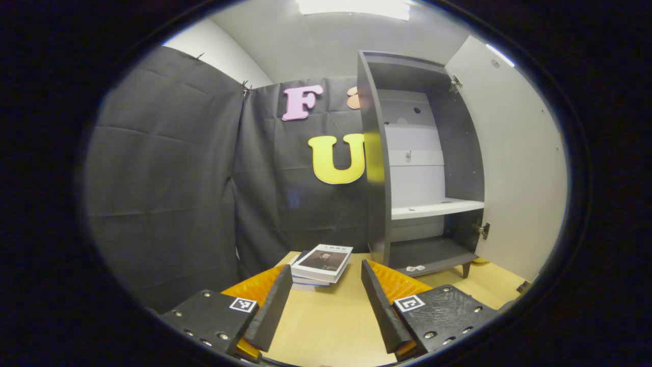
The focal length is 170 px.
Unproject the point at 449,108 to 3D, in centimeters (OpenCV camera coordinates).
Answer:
(24.4, -17.3, 21.3)

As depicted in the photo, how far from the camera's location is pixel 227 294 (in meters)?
0.071

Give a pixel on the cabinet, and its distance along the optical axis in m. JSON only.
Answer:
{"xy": [402, 167], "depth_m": 0.280}

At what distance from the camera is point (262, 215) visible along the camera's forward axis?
397 millimetres

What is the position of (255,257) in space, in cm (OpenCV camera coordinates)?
(-20.2, 23.5, 40.1)

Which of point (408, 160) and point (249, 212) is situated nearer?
point (408, 160)

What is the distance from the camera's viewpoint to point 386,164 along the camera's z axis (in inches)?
6.34

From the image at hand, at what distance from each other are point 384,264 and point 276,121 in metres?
0.451

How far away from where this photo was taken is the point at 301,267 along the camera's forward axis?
216 mm

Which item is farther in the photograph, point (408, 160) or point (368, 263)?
point (408, 160)

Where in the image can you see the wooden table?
[326, 325]

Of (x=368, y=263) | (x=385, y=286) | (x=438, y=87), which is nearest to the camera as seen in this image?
(x=385, y=286)

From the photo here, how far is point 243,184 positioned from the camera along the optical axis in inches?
15.64

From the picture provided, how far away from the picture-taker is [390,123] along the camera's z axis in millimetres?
283

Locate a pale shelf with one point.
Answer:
(433,208)

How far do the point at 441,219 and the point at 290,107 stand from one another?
0.498 meters

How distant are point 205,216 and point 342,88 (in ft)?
1.789

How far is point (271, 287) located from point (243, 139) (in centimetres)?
44.2

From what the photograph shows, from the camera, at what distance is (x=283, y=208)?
39.5cm

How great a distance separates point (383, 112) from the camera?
28.4 centimetres
